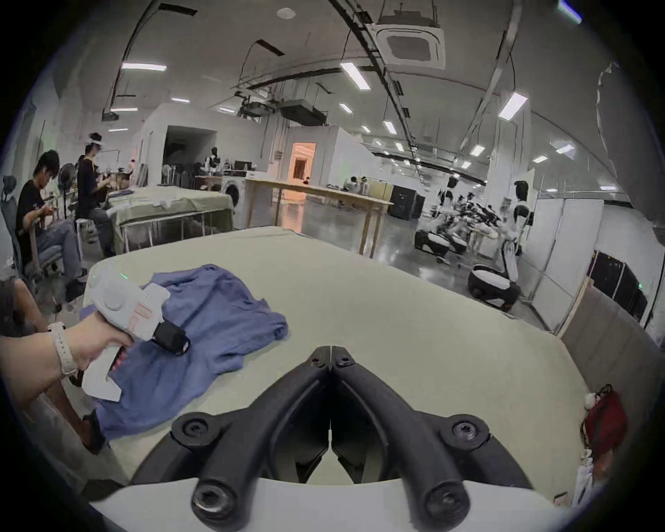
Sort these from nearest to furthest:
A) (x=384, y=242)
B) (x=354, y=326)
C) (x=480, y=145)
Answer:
(x=354, y=326)
(x=384, y=242)
(x=480, y=145)

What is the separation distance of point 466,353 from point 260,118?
8.970 metres

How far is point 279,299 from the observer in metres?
0.552

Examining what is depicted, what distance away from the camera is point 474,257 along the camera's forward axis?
3.839 meters

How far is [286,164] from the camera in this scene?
24.088ft

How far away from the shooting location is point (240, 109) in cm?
533.8

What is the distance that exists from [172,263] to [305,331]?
1.926 feet

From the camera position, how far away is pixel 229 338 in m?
0.362

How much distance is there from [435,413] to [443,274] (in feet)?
8.818

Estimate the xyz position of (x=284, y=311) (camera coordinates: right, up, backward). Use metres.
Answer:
(-0.127, -0.121, -0.503)

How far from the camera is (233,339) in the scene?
1.189ft

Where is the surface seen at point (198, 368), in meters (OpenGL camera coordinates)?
(-0.249, -0.190, -0.277)

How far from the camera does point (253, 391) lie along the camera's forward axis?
276 mm

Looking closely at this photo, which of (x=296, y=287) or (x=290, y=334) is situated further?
(x=296, y=287)

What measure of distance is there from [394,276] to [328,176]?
6.751 m

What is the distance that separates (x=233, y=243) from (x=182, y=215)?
0.996m

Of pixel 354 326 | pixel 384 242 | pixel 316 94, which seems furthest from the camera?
pixel 316 94

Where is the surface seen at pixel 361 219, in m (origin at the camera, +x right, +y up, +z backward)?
(0.898, 1.460, -5.897)

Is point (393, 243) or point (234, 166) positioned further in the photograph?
point (234, 166)

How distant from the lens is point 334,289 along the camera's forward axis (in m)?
0.671

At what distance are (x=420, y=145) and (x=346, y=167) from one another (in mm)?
3443

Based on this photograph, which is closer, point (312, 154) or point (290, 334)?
point (290, 334)

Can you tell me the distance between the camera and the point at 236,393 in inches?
10.24
